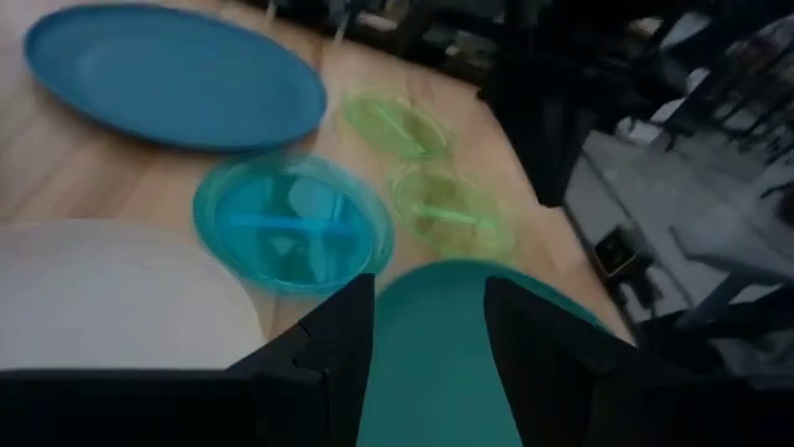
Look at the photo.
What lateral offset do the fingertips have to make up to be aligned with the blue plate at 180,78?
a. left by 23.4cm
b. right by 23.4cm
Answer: a
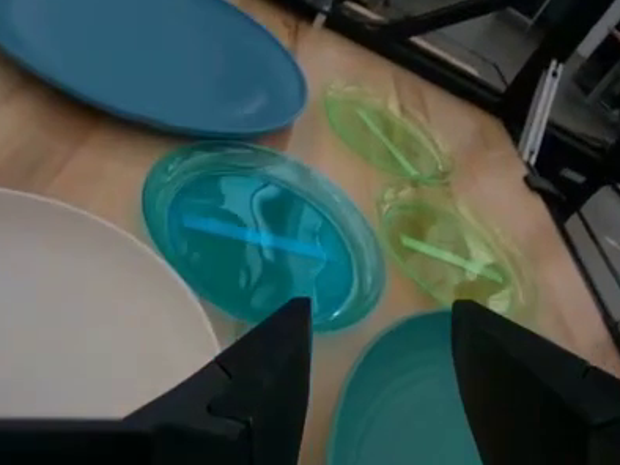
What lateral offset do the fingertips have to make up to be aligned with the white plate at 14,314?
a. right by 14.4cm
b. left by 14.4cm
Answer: b
